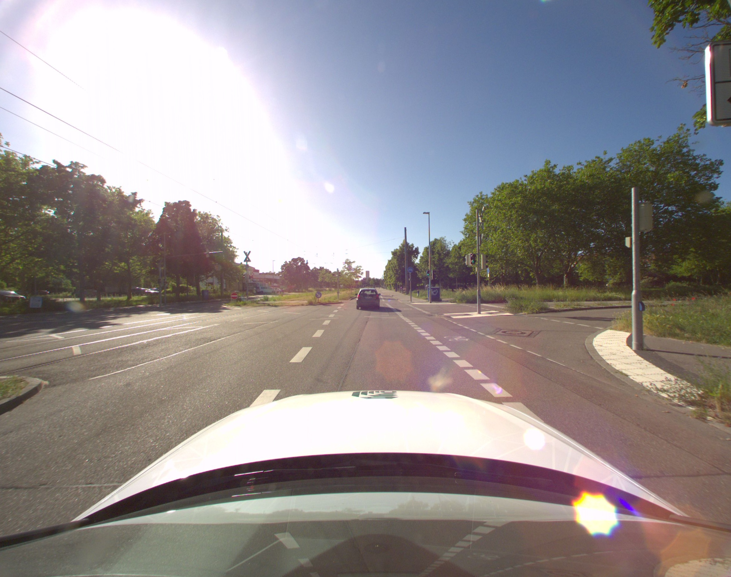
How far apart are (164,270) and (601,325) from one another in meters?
49.1

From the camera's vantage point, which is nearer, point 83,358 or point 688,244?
point 83,358

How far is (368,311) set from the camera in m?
18.5

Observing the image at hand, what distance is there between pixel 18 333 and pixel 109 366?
32.2 ft

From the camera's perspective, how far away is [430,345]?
7126mm

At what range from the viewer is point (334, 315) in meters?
15.6

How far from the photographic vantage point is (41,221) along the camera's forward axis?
857 inches

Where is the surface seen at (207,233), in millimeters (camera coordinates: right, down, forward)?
(-27516, -8846, 46297)

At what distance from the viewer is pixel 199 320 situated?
13849 millimetres

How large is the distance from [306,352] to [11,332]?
13.6 metres

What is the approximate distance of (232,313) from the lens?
1770cm

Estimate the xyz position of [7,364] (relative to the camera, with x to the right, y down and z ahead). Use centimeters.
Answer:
(-787, 165, 593)

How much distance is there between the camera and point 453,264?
3818 centimetres

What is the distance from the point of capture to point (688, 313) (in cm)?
751

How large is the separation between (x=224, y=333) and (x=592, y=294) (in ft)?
84.4

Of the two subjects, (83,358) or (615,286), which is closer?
(83,358)

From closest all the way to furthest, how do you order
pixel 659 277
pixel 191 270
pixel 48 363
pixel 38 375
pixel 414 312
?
1. pixel 38 375
2. pixel 48 363
3. pixel 414 312
4. pixel 191 270
5. pixel 659 277

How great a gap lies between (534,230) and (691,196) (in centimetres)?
1304

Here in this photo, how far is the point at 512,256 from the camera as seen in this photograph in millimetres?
32678

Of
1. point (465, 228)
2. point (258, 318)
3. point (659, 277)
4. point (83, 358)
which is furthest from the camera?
point (659, 277)

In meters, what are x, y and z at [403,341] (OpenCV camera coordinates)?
(0.95, 1.53, 7.80)

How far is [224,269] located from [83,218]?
27052 millimetres

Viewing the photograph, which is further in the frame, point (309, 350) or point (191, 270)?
point (191, 270)
